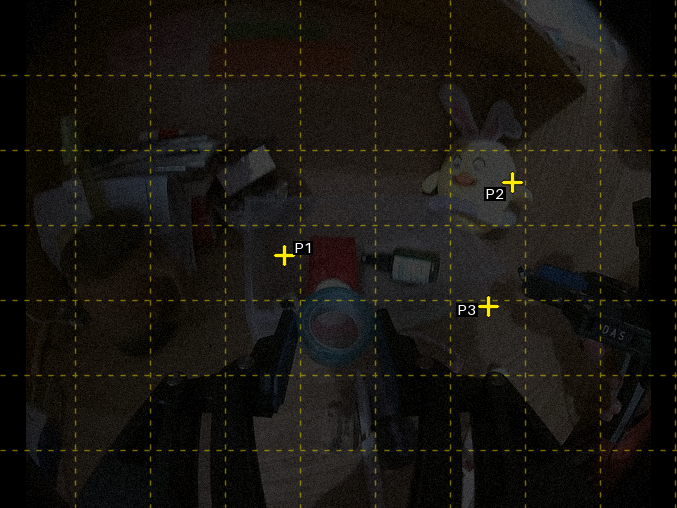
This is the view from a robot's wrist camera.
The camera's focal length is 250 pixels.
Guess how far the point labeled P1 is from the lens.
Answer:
307 millimetres
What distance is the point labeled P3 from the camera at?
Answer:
280 millimetres
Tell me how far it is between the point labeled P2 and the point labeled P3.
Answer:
218 millimetres
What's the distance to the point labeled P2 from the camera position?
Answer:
326 millimetres
